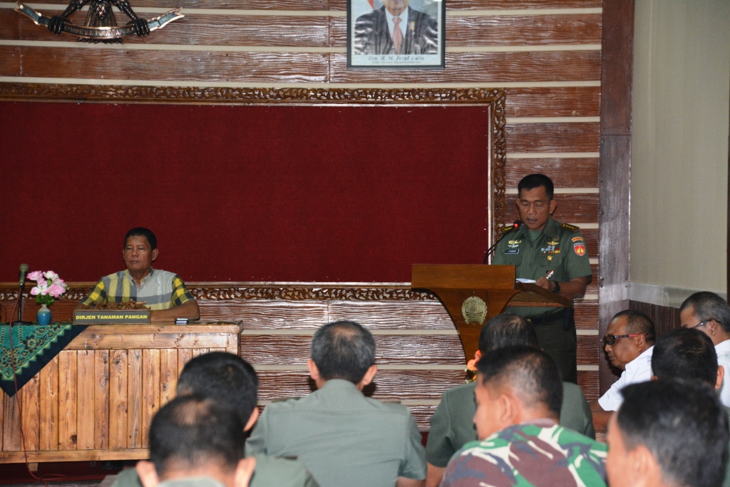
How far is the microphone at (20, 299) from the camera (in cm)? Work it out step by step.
Edges: (22, 263), (22, 324)
Physical size across the view ~ 32.5 cm
Size in pixels = 324 - 263 = 61 px
Focal length ~ 5160 px
Depth = focal length * physical size / size in pixels = 5160 * 32.5 / 61 = 2749.2 cm
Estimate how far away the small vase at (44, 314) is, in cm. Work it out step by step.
Edges: (43, 303), (43, 325)
Physical size across the view ~ 11.4 cm
Size in pixels = 325 - 303 = 22 px
Depth = focal length * physical size / size in pixels = 5160 * 11.4 / 22 = 2673.8 cm
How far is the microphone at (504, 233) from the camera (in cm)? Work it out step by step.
Edges: (520, 220), (482, 263)
Physical size across the view ~ 27.6 cm
Size in pixels = sqrt((520 - 482)**2 + (263 - 220)**2) = 57 px
Depth = focal length * physical size / size in pixels = 5160 * 27.6 / 57 = 2498.5 cm
